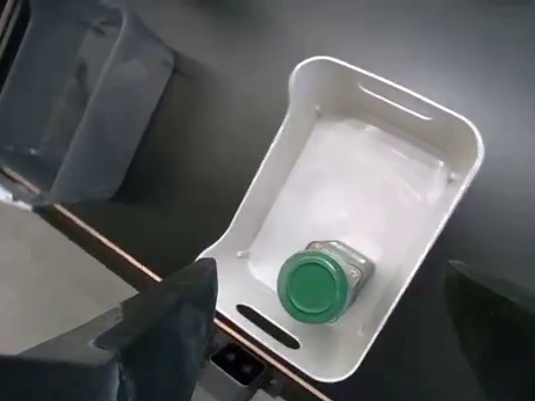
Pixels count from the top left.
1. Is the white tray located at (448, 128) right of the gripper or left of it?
Right.
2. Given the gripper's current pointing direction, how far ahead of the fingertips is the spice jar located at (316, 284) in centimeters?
10 centimeters.
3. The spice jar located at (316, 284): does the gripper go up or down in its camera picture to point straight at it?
Down.
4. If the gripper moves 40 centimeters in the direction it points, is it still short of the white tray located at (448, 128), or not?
No.
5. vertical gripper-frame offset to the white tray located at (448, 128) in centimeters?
Up by 2 centimeters.
